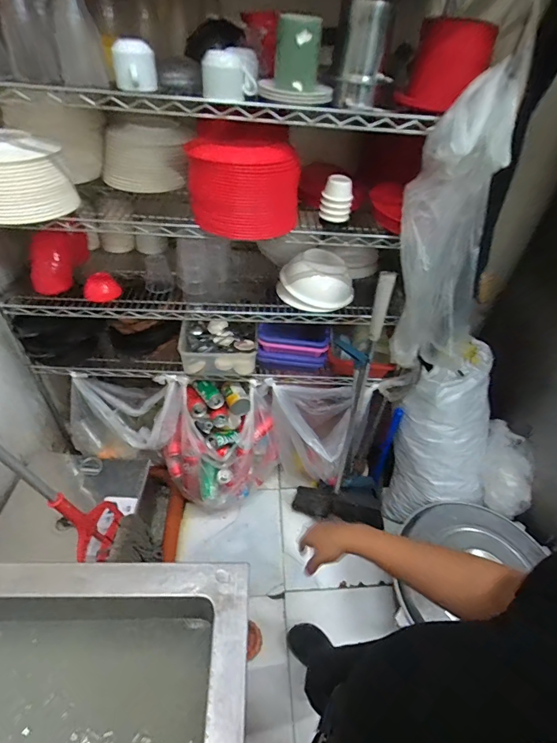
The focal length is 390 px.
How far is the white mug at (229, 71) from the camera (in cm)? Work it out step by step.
Edges: (201, 75), (258, 75)
Physical span ≈ 11.3 cm
Span in the image = 258 - 201 = 57 px
Distance from the camera = focal length × physical span / span in the image = 390 × 11.3 / 57 = 77.3 cm
